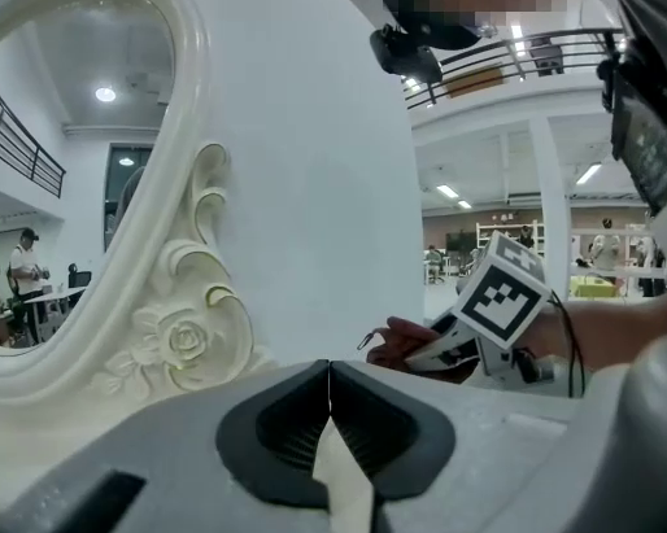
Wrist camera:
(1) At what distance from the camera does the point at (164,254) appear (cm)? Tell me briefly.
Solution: The camera depth at the point at (164,254) is 15.4 centimeters.
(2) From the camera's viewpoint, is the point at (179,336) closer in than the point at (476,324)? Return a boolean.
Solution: false
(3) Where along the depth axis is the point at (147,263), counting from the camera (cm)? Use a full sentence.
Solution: Looking through the camera, the point at (147,263) is about 14.1 centimeters away.
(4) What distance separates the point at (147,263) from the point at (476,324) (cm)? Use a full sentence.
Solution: From the point at (147,263) to the point at (476,324) it is 30.0 centimeters.
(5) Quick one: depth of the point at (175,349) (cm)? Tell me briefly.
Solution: The depth of the point at (175,349) is 16.1 centimeters.
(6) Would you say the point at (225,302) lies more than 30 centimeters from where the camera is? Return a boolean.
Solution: false
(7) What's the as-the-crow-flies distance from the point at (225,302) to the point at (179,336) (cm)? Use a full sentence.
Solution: From the point at (225,302) to the point at (179,336) it is 6.2 centimeters.
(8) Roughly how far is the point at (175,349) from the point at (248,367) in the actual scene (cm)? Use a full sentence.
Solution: The Euclidean distance from the point at (175,349) to the point at (248,367) measures 9.3 centimeters.
